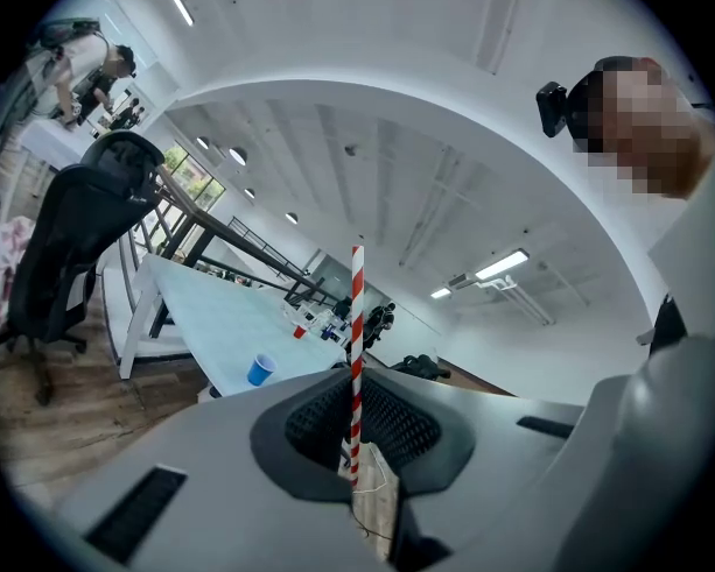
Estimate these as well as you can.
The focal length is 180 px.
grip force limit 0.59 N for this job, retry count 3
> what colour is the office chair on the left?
The office chair is black.
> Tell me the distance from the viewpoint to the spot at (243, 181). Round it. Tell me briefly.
The spot at (243, 181) has a depth from the camera of 5.8 metres.
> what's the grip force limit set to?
0.59 N
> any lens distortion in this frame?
yes, strong fisheye with dark corners
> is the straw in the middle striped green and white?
No, its stripes are red and white.
